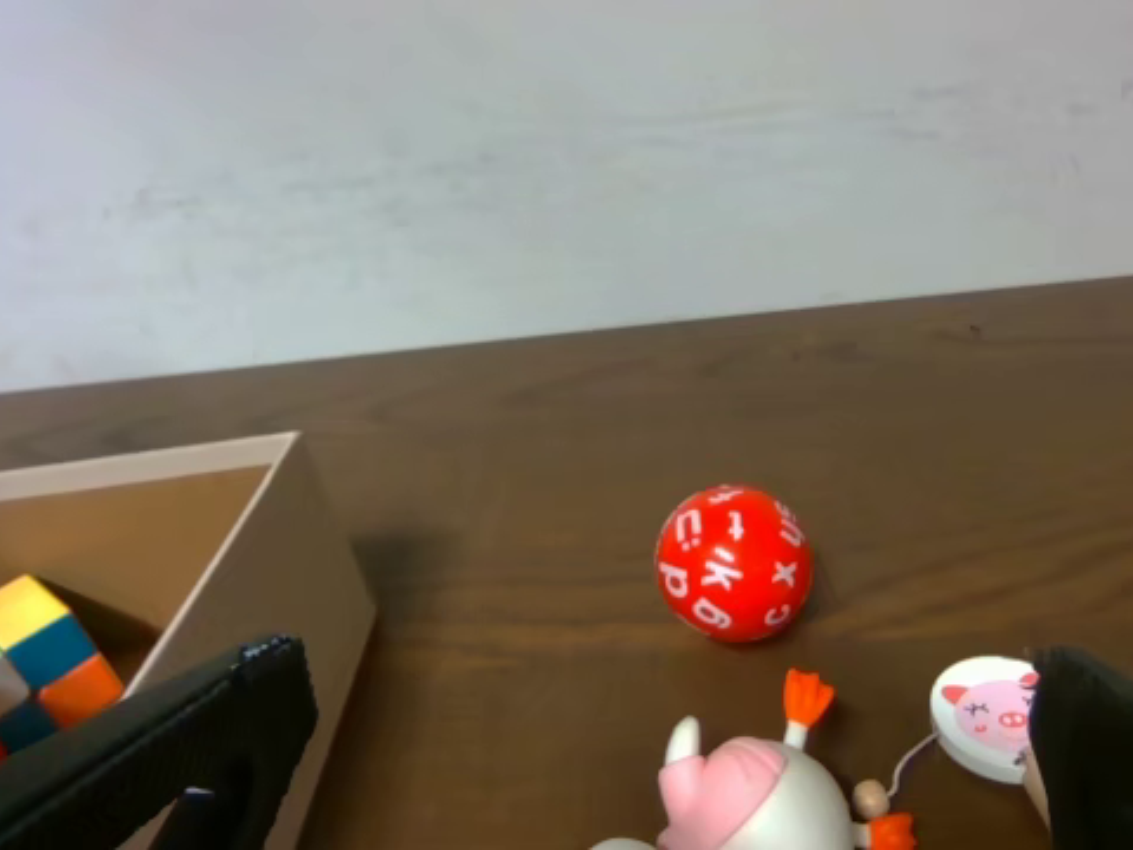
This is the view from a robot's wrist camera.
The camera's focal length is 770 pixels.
What width must the gripper clear to close on the red ball? No need to be exact. Around 0.06m across.
I'd like the distance from the camera to the red ball. No need to be exact. Around 0.28m.
